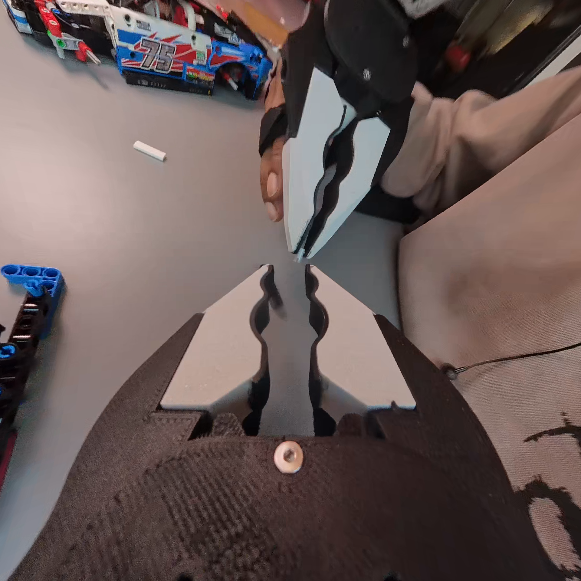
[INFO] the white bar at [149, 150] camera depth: 21.4 cm
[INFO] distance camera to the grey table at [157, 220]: 18.9 cm
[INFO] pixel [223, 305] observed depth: 9.9 cm
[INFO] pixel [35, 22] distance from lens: 21.0 cm
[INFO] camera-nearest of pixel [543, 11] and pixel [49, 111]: Pixel [49, 111]
